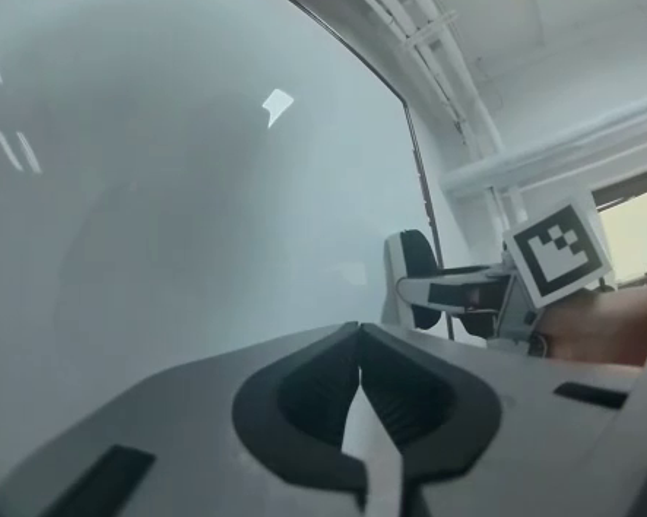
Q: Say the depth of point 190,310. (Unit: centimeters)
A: around 12.7 cm
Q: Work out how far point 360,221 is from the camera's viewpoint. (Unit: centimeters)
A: around 24.3 cm
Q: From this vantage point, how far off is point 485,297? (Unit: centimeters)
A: around 15.3 cm
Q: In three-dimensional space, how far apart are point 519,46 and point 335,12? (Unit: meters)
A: around 1.973 m
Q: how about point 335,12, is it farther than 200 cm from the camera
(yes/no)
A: no
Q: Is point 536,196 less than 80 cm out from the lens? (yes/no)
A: no
